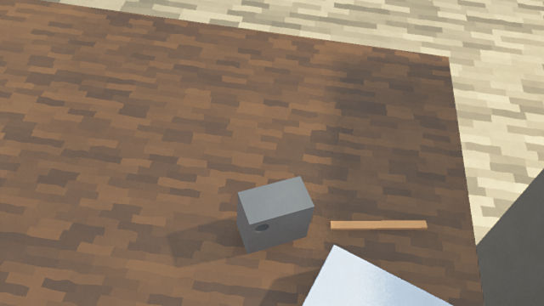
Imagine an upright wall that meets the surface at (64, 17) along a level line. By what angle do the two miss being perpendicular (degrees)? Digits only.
0
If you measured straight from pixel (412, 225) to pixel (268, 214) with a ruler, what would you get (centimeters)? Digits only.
18.4
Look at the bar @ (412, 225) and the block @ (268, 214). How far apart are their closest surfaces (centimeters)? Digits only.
3.0
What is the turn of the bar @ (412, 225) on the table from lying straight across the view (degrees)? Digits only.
3
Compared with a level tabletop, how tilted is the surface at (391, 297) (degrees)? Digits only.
0
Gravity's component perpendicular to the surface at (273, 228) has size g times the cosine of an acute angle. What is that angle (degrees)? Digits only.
90
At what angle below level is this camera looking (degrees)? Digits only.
52
